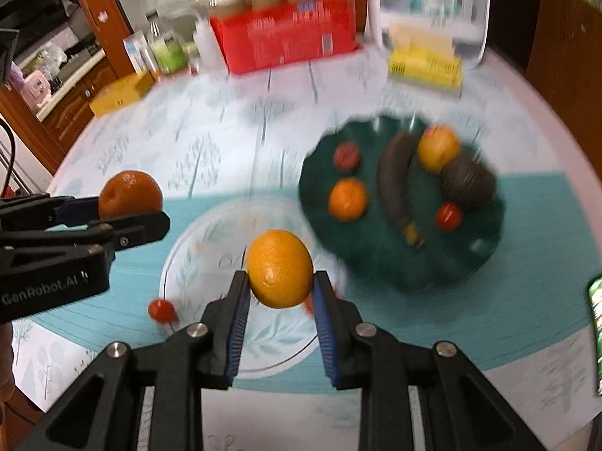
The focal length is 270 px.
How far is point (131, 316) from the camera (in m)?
0.264
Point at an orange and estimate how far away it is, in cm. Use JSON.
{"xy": [129, 194], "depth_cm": 13.6}
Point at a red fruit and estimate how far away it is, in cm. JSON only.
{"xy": [162, 311], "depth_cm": 24.2}
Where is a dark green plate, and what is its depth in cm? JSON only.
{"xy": [368, 258], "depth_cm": 24.2}
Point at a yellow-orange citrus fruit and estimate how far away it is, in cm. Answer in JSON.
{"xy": [280, 269], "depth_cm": 10.5}
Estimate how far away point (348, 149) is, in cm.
30.1
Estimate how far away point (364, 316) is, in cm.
22.4
